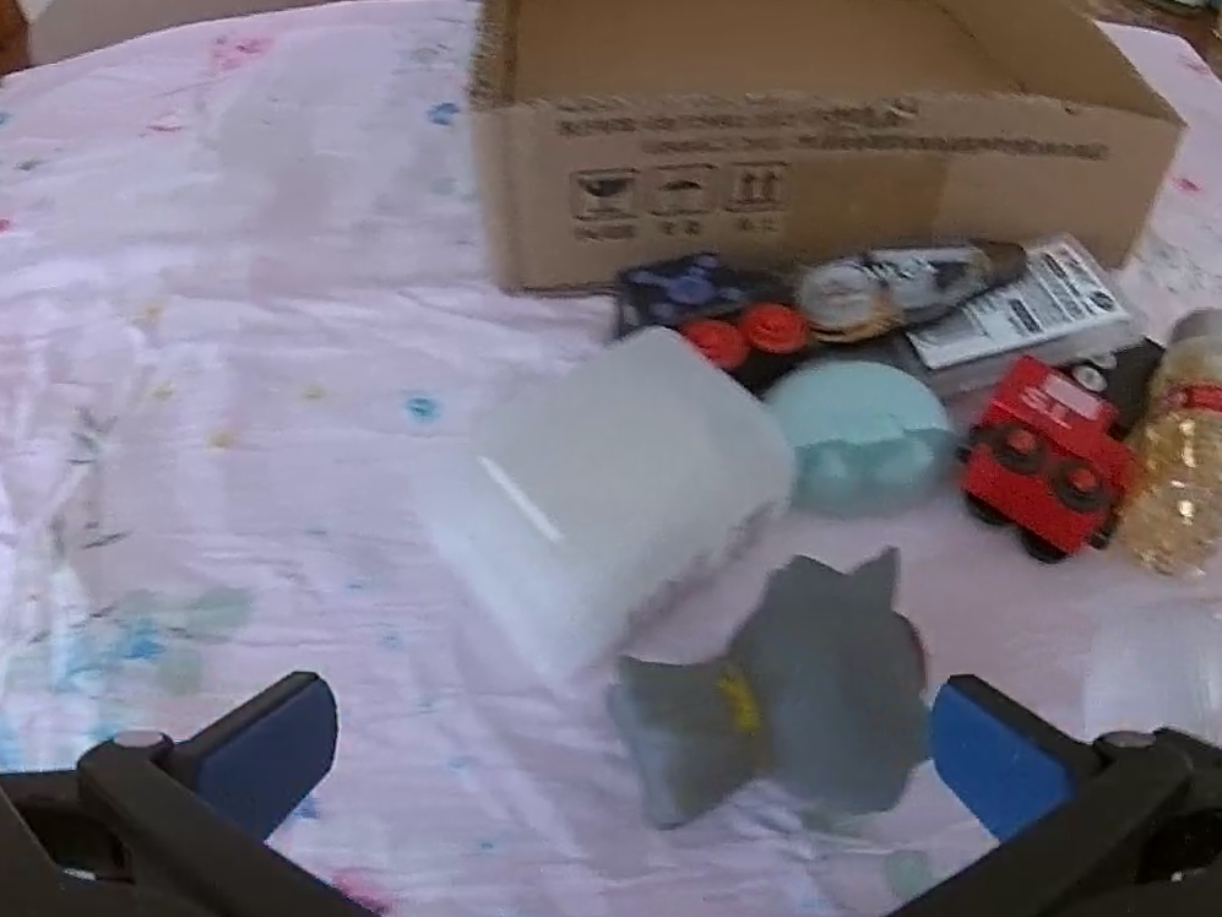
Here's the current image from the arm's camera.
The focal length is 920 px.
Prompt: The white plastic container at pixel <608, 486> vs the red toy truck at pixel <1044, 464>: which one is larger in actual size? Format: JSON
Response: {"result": "white plastic container"}

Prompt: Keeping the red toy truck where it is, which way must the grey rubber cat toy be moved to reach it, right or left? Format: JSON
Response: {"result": "right"}

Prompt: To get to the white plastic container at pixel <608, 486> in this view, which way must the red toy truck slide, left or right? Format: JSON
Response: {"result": "left"}

